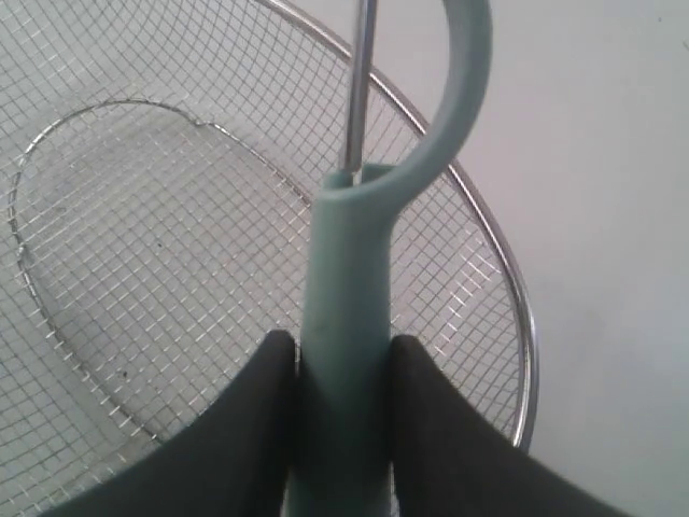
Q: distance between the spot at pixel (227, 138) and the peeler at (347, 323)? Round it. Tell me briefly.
Best guess: 0.21 m.
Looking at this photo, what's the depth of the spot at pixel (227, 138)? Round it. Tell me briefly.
Close to 0.29 m.
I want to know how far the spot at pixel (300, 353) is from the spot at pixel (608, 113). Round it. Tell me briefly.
roughly 0.28 m
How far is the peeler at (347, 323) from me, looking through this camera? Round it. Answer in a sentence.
Its depth is about 0.10 m.
